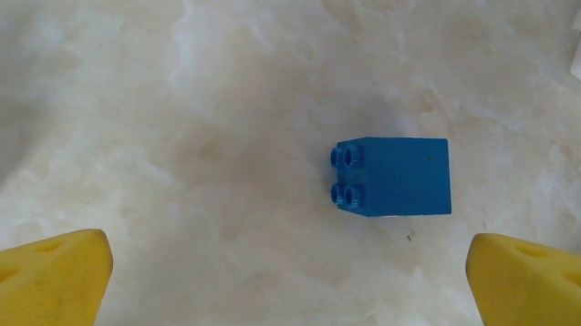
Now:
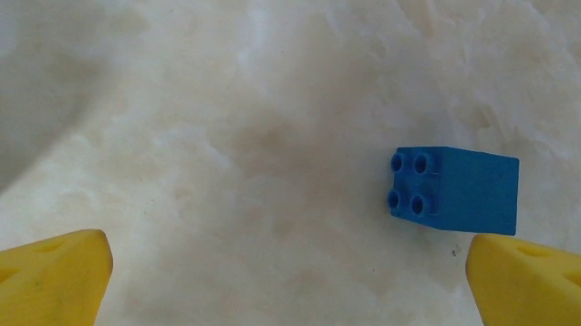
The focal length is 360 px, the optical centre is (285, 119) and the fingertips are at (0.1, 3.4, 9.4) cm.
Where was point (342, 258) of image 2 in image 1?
[293, 255]
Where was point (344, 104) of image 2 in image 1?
[278, 108]
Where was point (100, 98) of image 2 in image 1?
[42, 135]
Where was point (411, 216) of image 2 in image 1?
[348, 207]
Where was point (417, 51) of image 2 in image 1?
[347, 47]
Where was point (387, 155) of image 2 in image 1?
[327, 151]
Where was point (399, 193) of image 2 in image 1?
[338, 186]
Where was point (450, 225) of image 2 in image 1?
[379, 211]
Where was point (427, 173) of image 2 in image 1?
[354, 164]
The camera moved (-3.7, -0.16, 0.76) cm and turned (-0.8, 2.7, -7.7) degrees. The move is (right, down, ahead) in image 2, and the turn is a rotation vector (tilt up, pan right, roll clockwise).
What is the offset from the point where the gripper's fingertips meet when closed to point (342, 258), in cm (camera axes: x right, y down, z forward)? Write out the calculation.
In image 1: (293, 255)
Lens distortion: small
Corrected for the turn = (293, 255) rotated by (0.8, -2.7, 7.7) degrees = (258, 248)
Disparity in x = 258 - 342 = -84 px
Pixels from centre = 258 - 285 = -27 px
Depth = (focal length * move right - pixels from centre * move ahead) / disparity = (360 * (-3.7) - (-27) * 0.76) / (-84) = (-1332 - (-20.52)) / (-84) = -1311.48 / (-84) = 15.6 cm
Right of the camera = (x - centre x) * depth / focal length = (342 - 285) * 15.6 / 360 = 2.5 cm
Down from the camera = (y - centre y) * depth / focal length = (258 - 119) * 15.6 / 360 = 6.0 cm
Offset = (right, down, depth) - fingertips = (2.5, 6.0, 15.6) - (0.1, 3.4, 9.4) = (2.4, 2.6, 6.2) cm
Between the fingers? no
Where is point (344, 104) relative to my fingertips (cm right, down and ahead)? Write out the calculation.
In image 1: (278, 108)
Lens distortion: small
Corrected for the turn = (278, 108) rotated by (0.8, -2.7, 7.7) degrees = (263, 101)
Disparity in x = 263 - 344 = -81 px
Pixels from centre = 263 - 285 = -22 px
Depth = (focal length * move right - pixels from centre * move ahead) / disparity = (360 * (-3.7) - (-22) * 0.76) / (-81) = (-1332 - (-16.72)) / (-81) = -1315.28 / (-81) = 16.2 cm
Right of the camera = (x - centre x) * depth / focal length = (344 - 285) * 16.2 / 360 = 2.7 cm
Down from the camera = (y - centre y) * depth / focal length = (104 - 119) * 16.2 / 360 = -0.7 cm
Offset = (right, down, depth) - fingertips = (2.7, -0.7, 16.2) - (0.1, 3.4, 9.4) = (2.6, -4.1, 6.8) cm
Between the fingers? no
